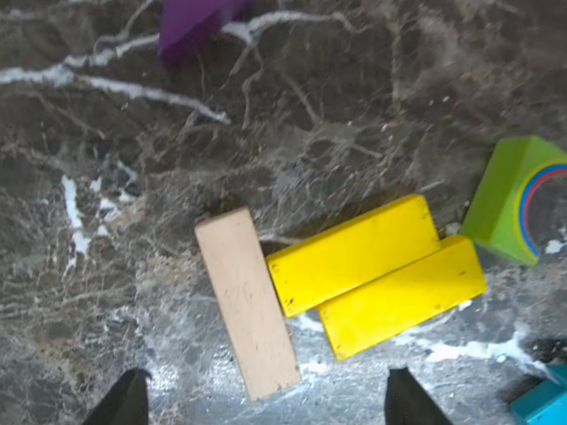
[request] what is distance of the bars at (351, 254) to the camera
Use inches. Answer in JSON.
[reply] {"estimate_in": 8.1}
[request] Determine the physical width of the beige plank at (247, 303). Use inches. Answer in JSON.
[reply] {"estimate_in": 1.2}
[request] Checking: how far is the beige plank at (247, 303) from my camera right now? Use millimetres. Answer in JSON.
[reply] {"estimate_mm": 200}
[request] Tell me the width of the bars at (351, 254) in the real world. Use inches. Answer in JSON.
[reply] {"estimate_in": 1.3}
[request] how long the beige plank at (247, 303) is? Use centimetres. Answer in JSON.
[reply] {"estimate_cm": 9.0}
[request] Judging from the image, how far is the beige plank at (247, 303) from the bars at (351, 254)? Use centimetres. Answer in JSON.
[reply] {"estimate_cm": 5.9}
